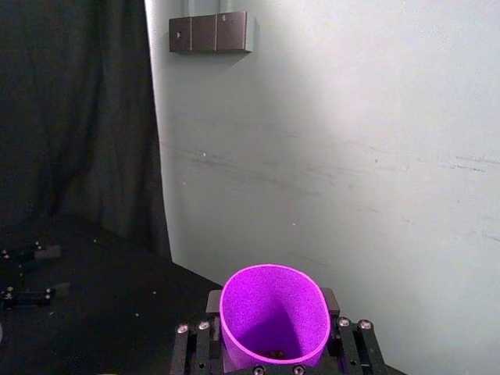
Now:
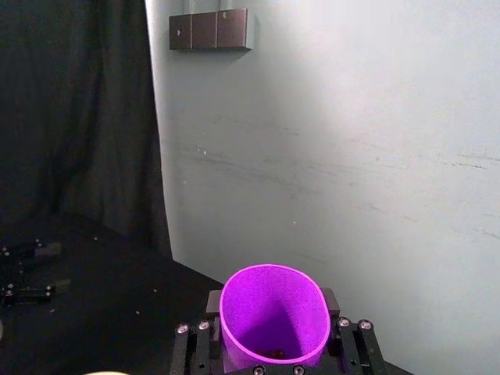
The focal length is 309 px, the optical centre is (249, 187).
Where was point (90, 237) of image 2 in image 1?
[89, 240]
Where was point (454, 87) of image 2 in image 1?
[452, 91]
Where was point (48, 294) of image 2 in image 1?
[47, 296]
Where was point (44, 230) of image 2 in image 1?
[44, 232]
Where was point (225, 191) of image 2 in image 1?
[224, 193]
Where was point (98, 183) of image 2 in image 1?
[97, 185]
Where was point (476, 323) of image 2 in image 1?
[475, 325]
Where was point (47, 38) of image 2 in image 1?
[47, 40]
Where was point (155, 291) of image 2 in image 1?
[154, 292]
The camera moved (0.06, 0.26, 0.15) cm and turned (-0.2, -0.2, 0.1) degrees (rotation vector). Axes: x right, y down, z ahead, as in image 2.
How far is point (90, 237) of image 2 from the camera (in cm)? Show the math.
Same point in image 1: (89, 240)
Lens distortion: small
Without the rotation = (89, 240) rotated by (0.2, 0.2, -0.1) degrees = (91, 239)
Disparity in y = 239 - 237 = 2 px, too small to triangulate
Estimated depth ~ 75.2 cm
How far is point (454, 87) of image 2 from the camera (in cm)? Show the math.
Same point in image 1: (452, 91)
Lens distortion: small
Without the rotation = (452, 91) rotated by (0.2, 0.2, -0.1) degrees = (454, 89)
Disparity in y = 89 - 87 = 2 px, too small to triangulate
Estimated depth ~ 57.5 cm
